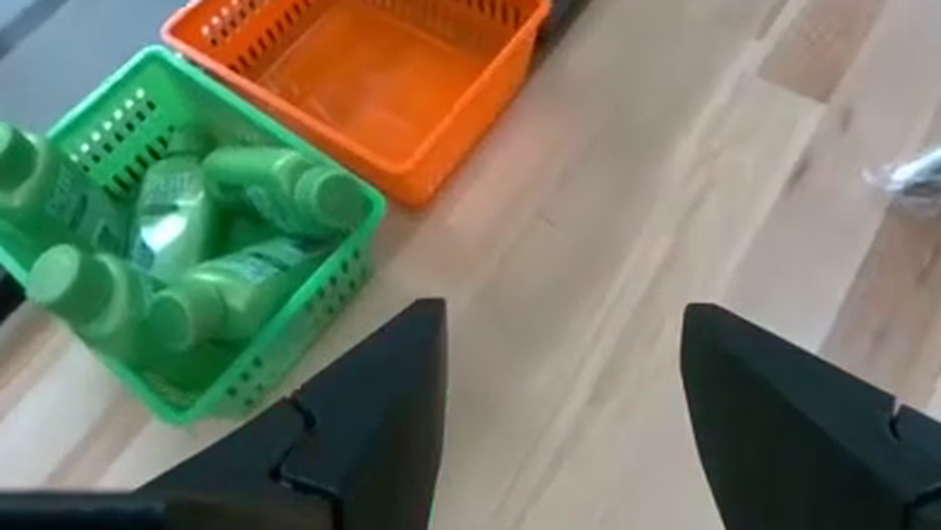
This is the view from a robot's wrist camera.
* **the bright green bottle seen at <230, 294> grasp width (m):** 0.030
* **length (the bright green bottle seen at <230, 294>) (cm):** 6.5
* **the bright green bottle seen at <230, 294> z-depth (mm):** 277
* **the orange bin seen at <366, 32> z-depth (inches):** 16.6
